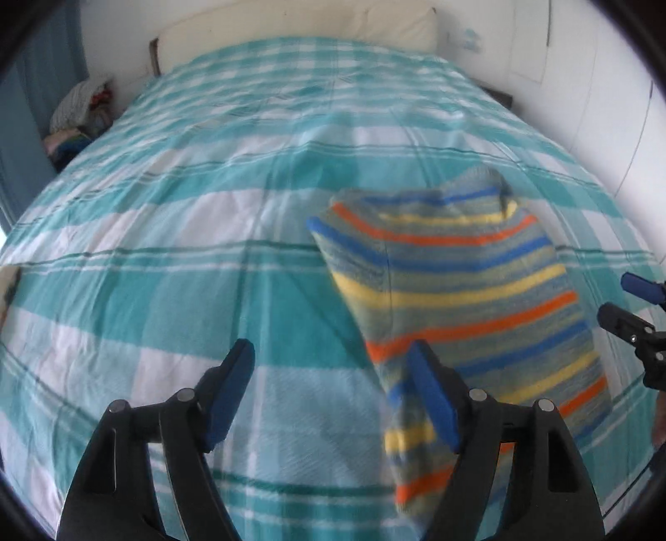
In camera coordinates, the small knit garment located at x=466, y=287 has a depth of 16.5cm.
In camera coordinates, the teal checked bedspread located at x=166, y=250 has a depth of 21.0cm.
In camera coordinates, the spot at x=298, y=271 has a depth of 19.1cm.
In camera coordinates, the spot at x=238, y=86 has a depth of 73.2cm.
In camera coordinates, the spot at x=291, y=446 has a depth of 12.1cm.
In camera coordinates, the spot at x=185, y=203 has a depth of 25.2cm.
